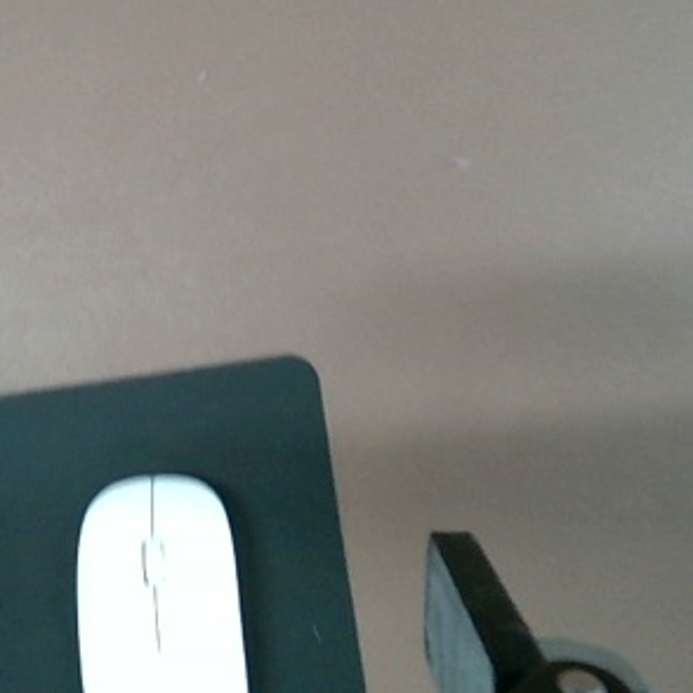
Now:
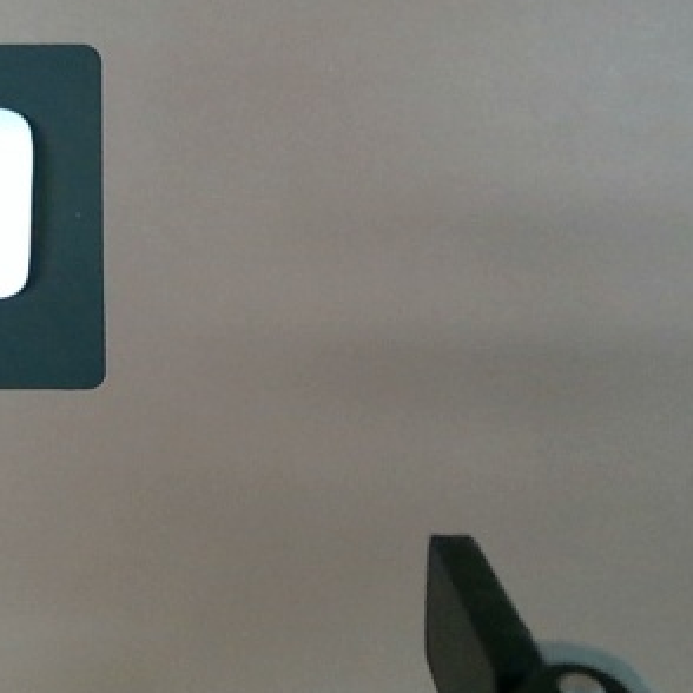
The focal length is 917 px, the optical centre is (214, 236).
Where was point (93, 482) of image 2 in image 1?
out of view
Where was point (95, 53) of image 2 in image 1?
[306, 364]
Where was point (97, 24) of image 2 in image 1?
[301, 314]
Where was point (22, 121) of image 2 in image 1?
[208, 494]
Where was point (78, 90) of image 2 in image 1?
[288, 424]
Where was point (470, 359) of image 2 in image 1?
out of view
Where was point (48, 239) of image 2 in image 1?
[274, 674]
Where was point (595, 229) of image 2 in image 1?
out of view
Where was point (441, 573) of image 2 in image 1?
on the gripper
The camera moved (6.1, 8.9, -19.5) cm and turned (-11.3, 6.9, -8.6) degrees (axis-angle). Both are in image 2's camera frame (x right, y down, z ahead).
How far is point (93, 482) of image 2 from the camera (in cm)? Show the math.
Match in image 1: out of view, so can't triangulate
Depth by eye ≈ 56.9 cm
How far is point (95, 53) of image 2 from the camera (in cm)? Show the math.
Match in image 1: (306, 364)
Lens distortion: small
Corrected for the turn = (306, 364) rotated by (11.3, -6.9, 8.6) degrees = (189, 186)
Disparity in y = 186 - 53 = 133 px
Pixels from centre = 186 - 236 = -50 px
Depth = (focal length × move down - pixels from centre × move ahead) / disparity = (917 × 8.9 - (-50) × (-19.5)) / 133 = (8161.3 - 975) / 133 = 7186.3 / 133 = 54.0 cm
